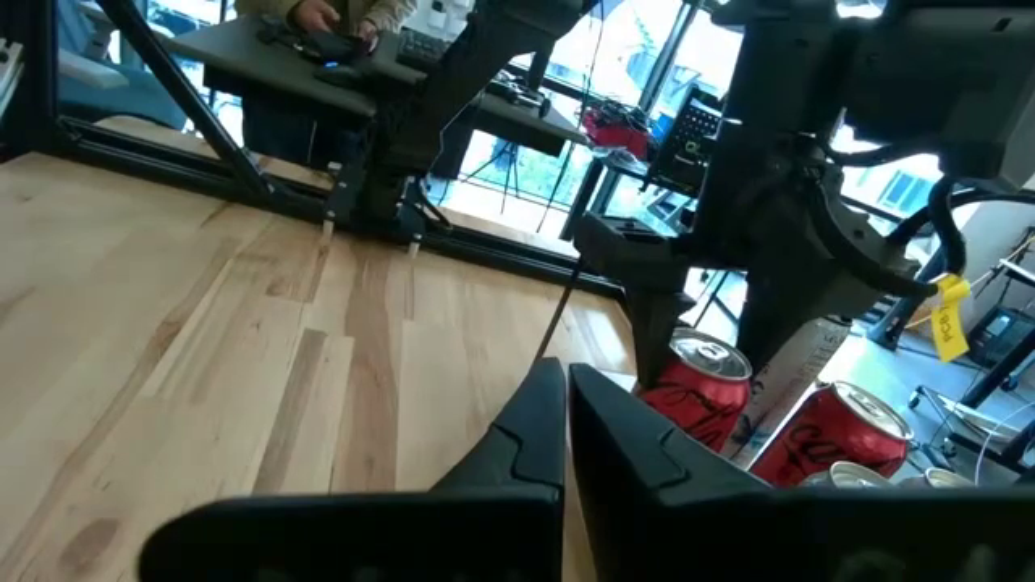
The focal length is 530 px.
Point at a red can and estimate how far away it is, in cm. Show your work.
Position in the image: (699, 395)
Opposite edges: (666, 366), (742, 409)
Size in pixels = sqrt((742 - 666)^2 + (409 - 366)^2) = 87 px
True size: about 5.4 cm
Depth = focal length * true size / size in pixels = 530 * 5.4 / 87 = 32.9 cm
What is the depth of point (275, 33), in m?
1.156
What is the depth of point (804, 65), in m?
0.242
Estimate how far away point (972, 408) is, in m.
3.292
